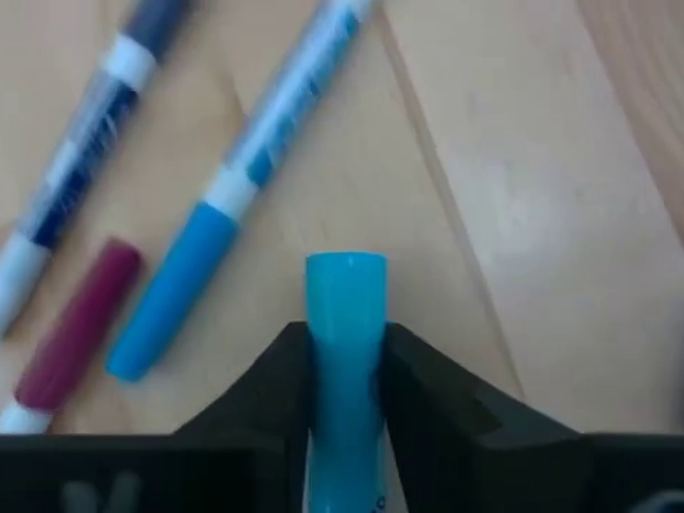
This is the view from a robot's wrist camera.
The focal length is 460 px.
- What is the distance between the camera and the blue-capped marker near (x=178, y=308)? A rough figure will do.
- Close to 11 centimeters.
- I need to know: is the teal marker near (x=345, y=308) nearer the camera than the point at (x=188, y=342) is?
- Yes
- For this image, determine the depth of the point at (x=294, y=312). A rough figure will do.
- 11 centimeters from the camera.
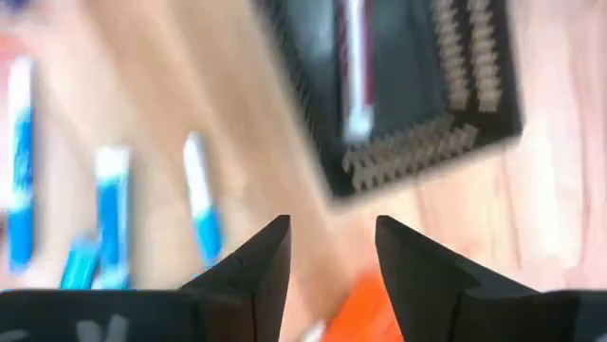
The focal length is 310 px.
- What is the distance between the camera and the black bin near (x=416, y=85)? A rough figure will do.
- Close to 21 centimeters.
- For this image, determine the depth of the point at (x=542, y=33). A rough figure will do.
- 21 centimeters from the camera.
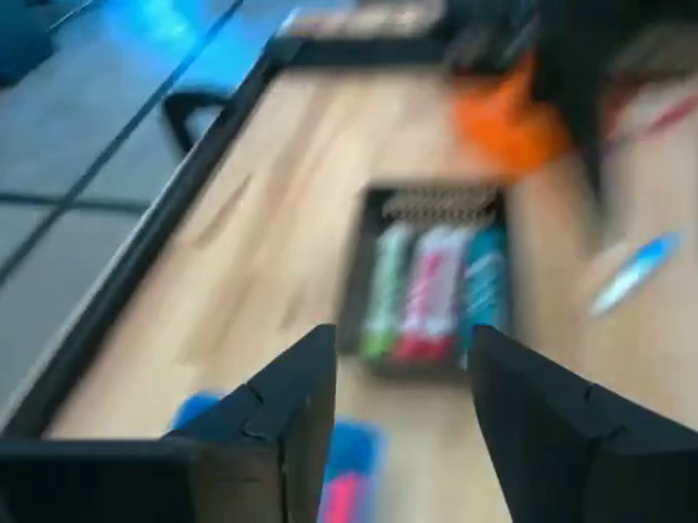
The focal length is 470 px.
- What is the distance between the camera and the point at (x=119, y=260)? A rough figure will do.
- Close to 41 centimeters.
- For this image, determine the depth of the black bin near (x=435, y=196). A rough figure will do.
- 36 centimeters from the camera.
